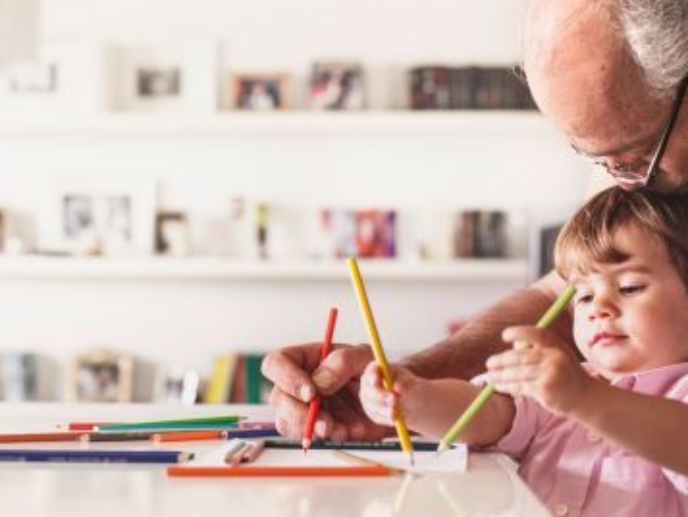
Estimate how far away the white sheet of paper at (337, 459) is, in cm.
107.8
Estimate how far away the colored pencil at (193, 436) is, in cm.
122.3
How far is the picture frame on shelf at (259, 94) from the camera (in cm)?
502.3
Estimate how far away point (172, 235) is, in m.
4.992
